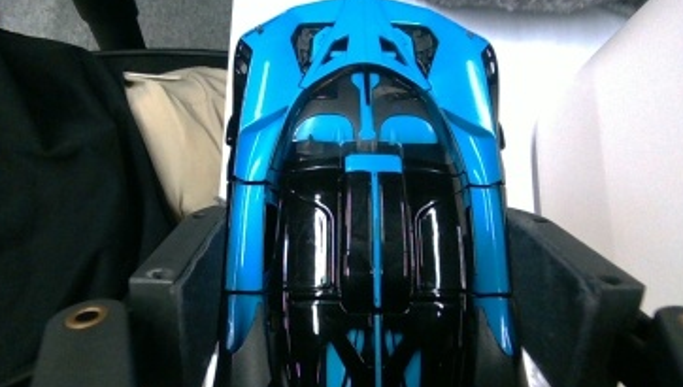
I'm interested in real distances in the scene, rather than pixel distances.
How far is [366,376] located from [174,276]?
1.49 inches

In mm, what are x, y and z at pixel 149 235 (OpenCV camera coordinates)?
(-136, 30, 284)

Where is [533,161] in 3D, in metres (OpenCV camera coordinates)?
(0.106, -0.018, 0.233)

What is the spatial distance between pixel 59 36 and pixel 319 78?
118.4 centimetres

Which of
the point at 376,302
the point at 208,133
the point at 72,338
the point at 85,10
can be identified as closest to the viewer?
the point at 72,338

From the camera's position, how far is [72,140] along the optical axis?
259mm

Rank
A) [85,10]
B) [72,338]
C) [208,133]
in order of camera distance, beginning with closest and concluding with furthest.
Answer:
[72,338]
[208,133]
[85,10]

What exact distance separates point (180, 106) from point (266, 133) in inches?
10.86

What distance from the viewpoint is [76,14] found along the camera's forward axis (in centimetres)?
99.3

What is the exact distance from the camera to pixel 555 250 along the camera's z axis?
7.6 centimetres

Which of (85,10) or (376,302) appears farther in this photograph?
(85,10)

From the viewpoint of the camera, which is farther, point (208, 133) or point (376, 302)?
point (208, 133)

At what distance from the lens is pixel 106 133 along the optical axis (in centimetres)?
27.8

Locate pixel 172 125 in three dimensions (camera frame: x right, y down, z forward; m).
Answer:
(-0.135, -0.054, 0.323)

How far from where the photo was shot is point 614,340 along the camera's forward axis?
6.8cm

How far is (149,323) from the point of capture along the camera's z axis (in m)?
0.06

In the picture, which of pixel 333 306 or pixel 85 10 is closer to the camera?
pixel 333 306

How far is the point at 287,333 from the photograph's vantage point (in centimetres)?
7.6

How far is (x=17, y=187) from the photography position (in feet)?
0.79

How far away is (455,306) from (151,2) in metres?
1.16

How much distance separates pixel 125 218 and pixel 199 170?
0.229 ft

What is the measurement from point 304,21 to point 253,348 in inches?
2.88

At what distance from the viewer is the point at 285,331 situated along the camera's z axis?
0.250 ft
